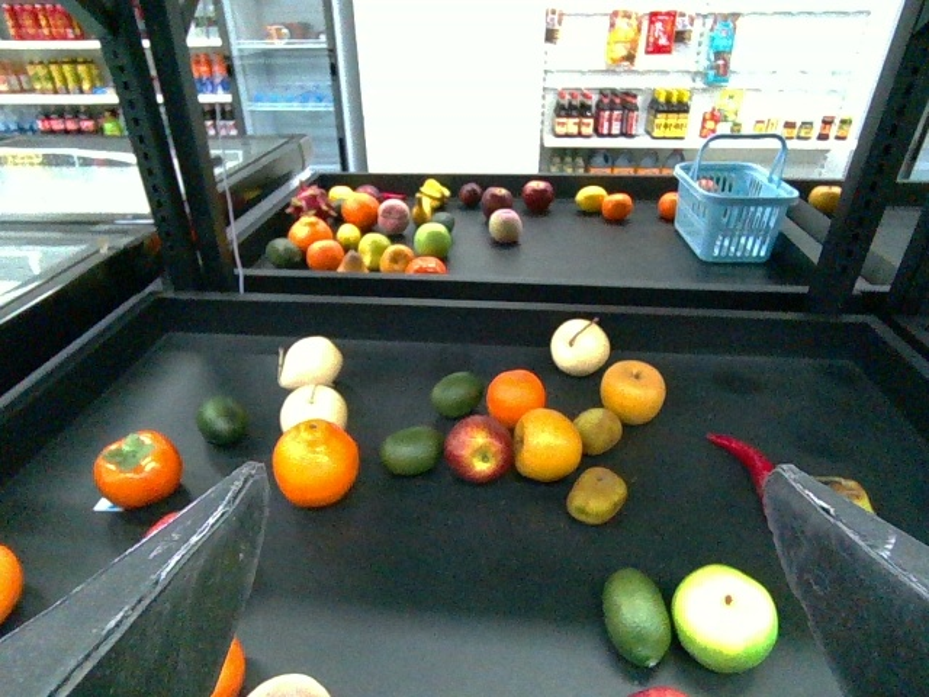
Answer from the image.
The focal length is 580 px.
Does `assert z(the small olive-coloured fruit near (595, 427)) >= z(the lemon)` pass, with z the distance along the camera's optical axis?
no
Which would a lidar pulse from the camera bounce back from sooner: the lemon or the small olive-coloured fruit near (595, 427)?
the small olive-coloured fruit
